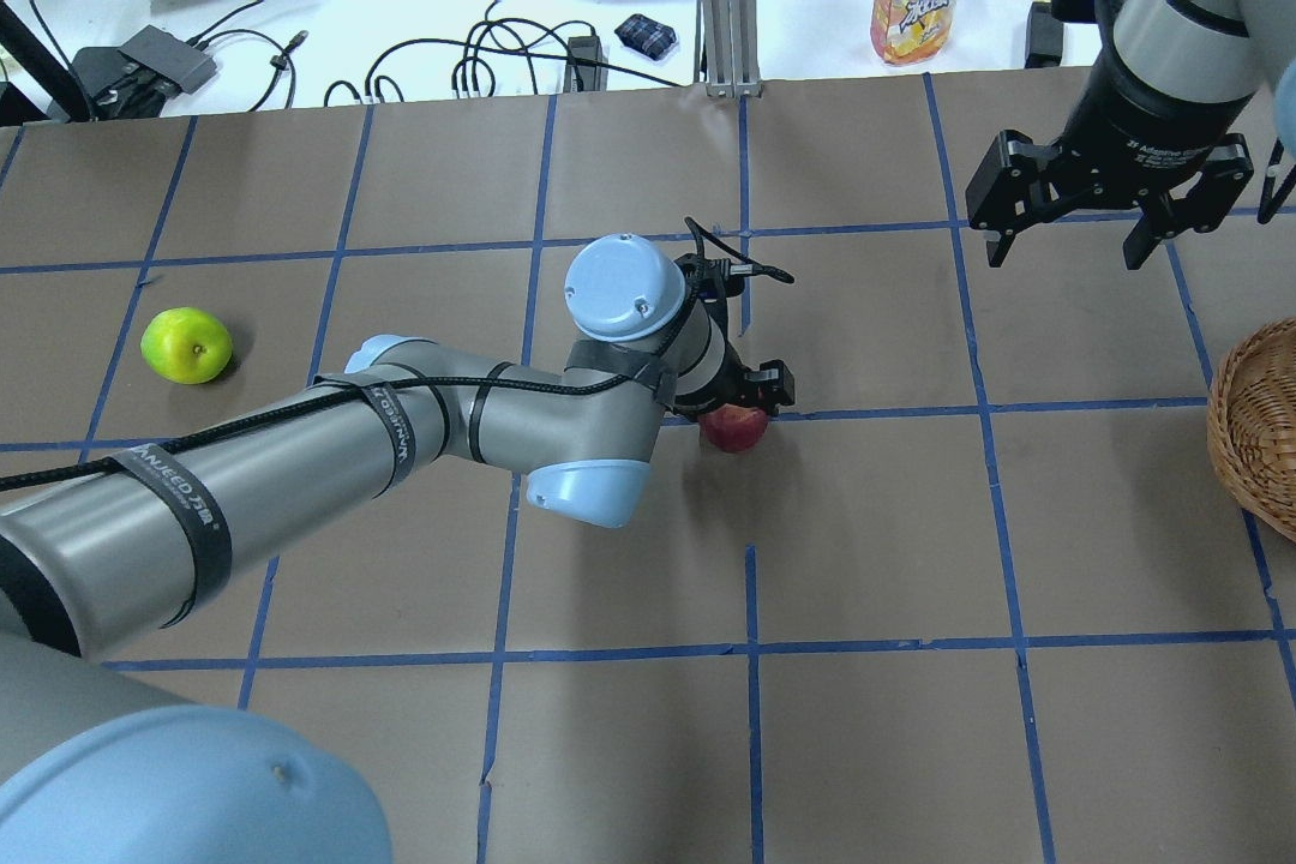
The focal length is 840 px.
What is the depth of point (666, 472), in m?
0.864
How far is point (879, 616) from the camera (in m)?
0.793
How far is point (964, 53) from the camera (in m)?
1.180
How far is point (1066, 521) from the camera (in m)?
0.822
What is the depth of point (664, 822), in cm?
72.6
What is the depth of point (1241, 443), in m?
0.822
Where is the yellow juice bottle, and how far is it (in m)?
(903, 33), 1.136 m
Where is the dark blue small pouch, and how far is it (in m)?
(648, 37), 1.203 m
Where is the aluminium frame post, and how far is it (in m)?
(726, 57), 1.008 m
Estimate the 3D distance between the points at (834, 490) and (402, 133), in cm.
73.0
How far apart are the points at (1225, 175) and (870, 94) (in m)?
0.655
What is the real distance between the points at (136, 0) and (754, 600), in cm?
137.9
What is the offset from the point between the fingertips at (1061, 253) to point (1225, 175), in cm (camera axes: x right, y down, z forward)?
5.5, -2.4, -9.3
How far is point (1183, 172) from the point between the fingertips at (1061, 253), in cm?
12.9
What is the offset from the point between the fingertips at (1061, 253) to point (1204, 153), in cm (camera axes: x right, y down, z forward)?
1.8, -2.2, -13.7
